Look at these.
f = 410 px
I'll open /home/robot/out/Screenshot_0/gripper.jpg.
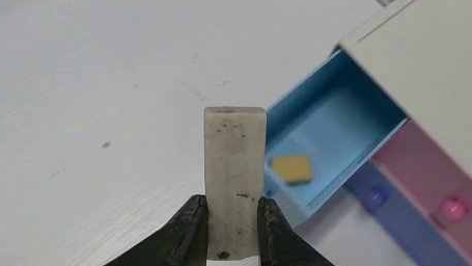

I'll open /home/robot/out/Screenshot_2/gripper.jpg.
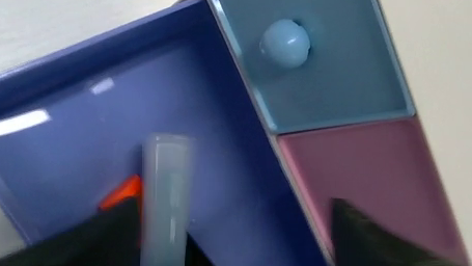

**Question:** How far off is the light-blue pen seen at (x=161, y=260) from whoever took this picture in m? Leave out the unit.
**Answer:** 0.214

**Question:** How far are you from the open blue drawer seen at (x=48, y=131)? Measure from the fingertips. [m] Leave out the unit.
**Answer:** 0.122

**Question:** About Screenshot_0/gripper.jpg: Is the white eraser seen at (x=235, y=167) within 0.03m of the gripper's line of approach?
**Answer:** Yes.

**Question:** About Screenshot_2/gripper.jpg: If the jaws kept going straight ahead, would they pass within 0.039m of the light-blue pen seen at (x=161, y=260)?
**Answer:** No.

